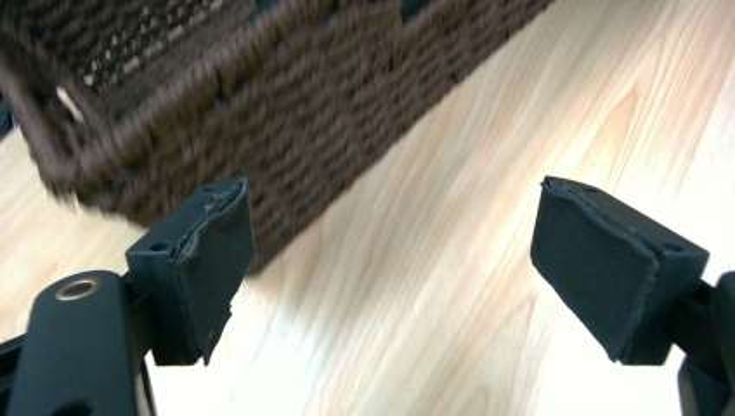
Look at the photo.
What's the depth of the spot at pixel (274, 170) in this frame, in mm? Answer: 182 mm
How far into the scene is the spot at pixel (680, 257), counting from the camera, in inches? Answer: 2.5 in
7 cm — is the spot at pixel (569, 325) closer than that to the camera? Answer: nope
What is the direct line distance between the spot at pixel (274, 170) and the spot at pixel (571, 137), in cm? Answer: 17.2 cm
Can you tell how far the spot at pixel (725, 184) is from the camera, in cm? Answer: 19.1 cm
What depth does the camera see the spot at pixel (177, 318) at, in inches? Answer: 2.7 in
